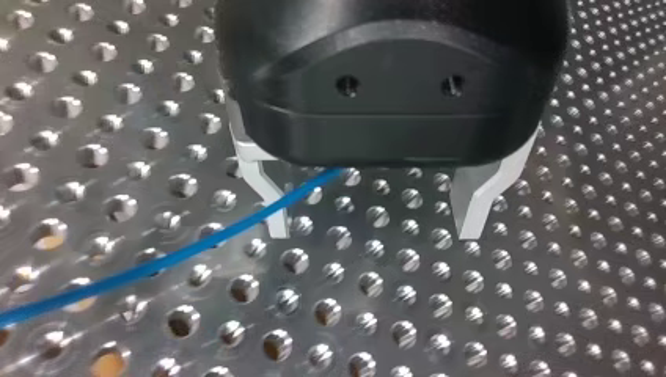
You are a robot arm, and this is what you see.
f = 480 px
[request] I need to know which is nearer the camera, the spot at column 197, row 322 or the spot at column 102, row 88.
(A) the spot at column 102, row 88 (B) the spot at column 197, row 322
[reply] B
[request] I need to know which is nearer the camera, the spot at column 522, row 179 or the spot at column 253, row 321.
(A) the spot at column 253, row 321 (B) the spot at column 522, row 179
[reply] A
[request] I need to know which is nearer the camera, the spot at column 244, row 248 or the spot at column 608, row 84.
(A) the spot at column 244, row 248 (B) the spot at column 608, row 84
[reply] A
[request] Determine whether the spot at column 222, row 250 is positioned at a distance of less than 6 centimeters from the camera.
(A) No (B) Yes
[reply] A
[request] Based on this photo, what's the distance between the spot at column 102, row 88 and the spot at column 197, row 322?
(A) 2.0 centimeters (B) 8.7 centimeters (C) 1.0 centimeters (D) 4.2 centimeters
[reply] B
[request] Can you measure the spot at column 222, row 250 to the spot at column 253, row 321?
(A) 2.4 centimeters (B) 5.3 centimeters (C) 1.1 centimeters (D) 11.3 centimeters
[reply] A
